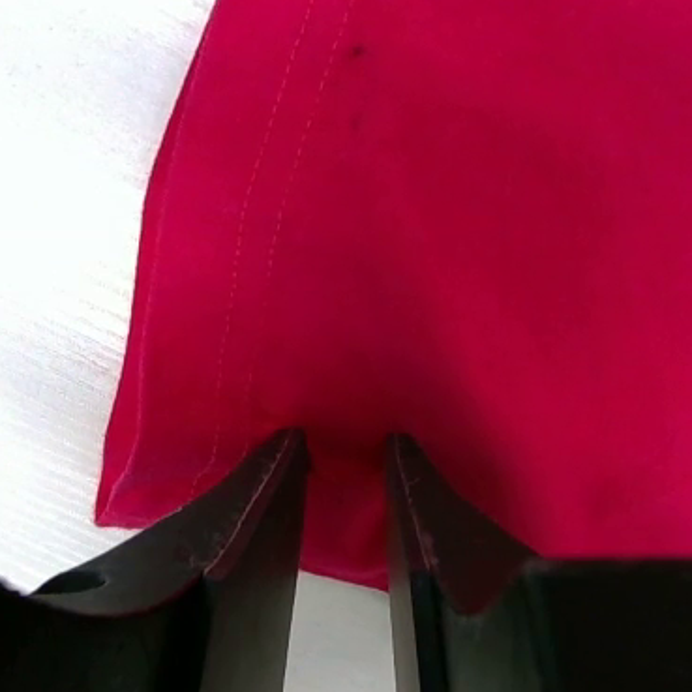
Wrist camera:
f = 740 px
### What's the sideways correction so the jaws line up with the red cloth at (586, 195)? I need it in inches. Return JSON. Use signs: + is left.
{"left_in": -1.8}

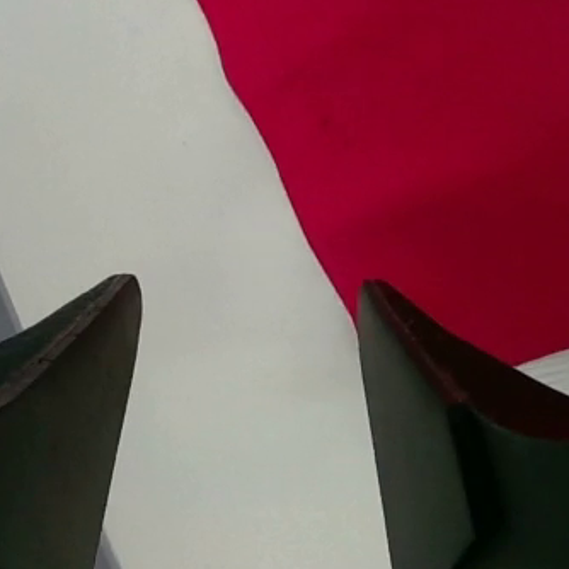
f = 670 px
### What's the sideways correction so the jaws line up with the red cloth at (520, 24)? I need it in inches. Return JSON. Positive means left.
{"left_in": -3.2}

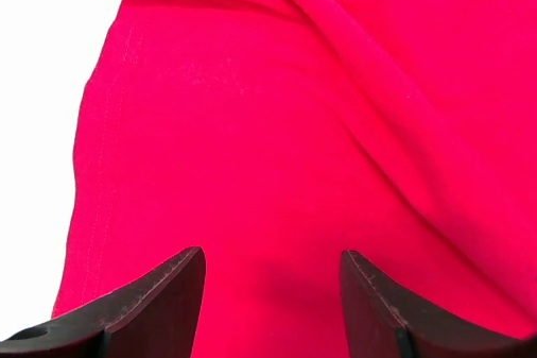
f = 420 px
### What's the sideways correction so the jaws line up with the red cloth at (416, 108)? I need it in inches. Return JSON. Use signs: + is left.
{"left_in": -2.6}

